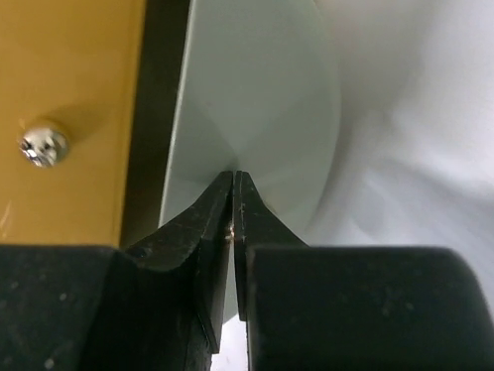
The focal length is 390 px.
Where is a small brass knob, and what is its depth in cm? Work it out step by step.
Position in the image: (43, 145)
Edges: (28, 129), (59, 161)
Size in pixels = √((59 − 28)² + (161 − 129)²) = 45 px
Actual size ≈ 2.0 cm
Depth = focal length × actual size ÷ size in pixels = 390 × 2.0 ÷ 45 = 17.3 cm
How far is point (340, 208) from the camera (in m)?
0.204
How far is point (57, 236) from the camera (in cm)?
22.5
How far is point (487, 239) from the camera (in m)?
0.133
